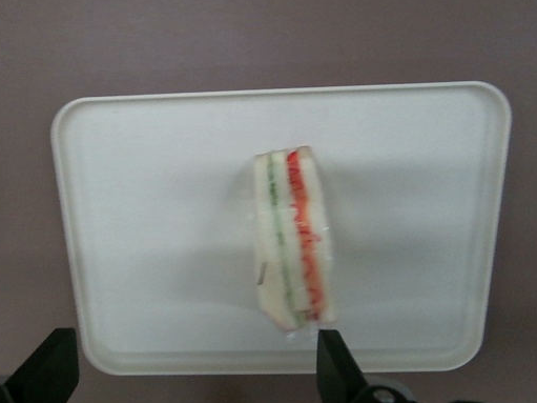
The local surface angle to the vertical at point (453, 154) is 90°.
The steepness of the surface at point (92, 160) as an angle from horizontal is 1°.
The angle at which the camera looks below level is 75°.
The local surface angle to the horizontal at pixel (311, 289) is 37°.
